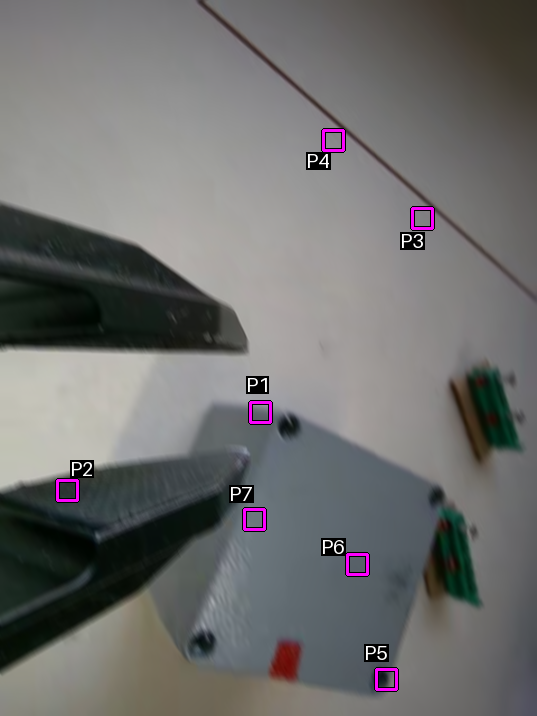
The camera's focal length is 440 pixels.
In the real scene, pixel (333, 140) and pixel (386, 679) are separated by 9 inches, point to point.
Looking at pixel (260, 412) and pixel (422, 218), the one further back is pixel (422, 218).
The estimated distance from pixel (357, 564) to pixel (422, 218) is 7 inches.
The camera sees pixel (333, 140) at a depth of 8 inches.
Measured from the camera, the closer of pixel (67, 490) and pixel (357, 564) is pixel (67, 490).
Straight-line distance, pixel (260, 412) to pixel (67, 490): 3 inches.
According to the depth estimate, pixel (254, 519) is 5 inches from the camera.
